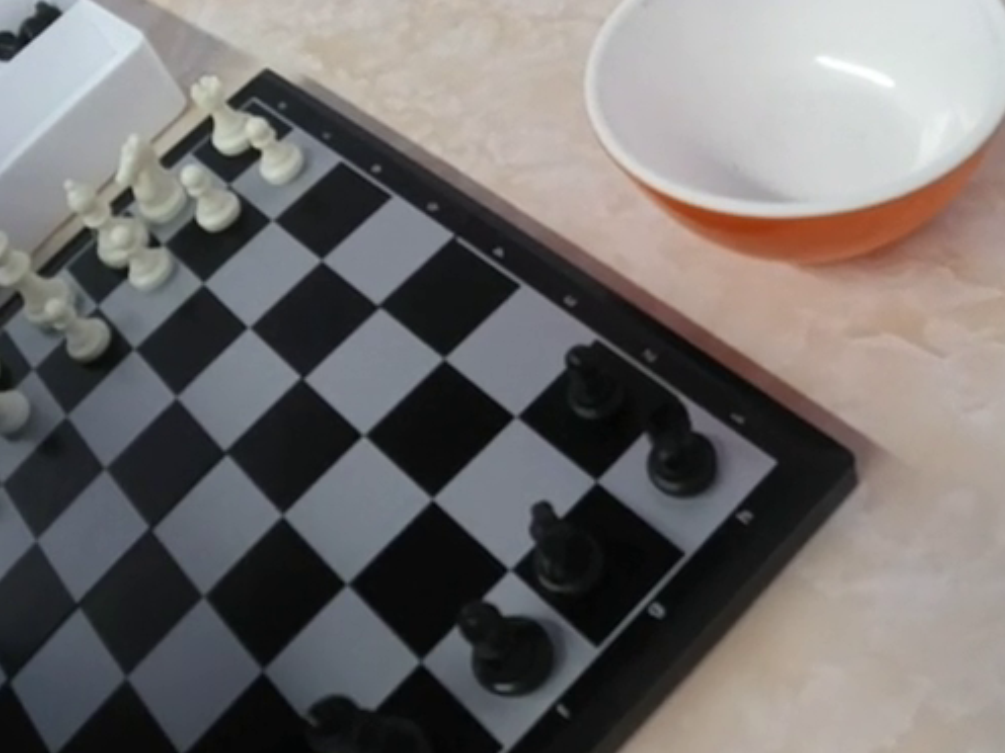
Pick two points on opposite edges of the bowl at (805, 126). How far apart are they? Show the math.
Real size ~ 10.4 cm
Edge pixels: (592, 126), (997, 126)
Size in pixels = 997 - 592 = 405 px
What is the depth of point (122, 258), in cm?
33.7
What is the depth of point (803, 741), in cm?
23.9
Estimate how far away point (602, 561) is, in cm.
24.9
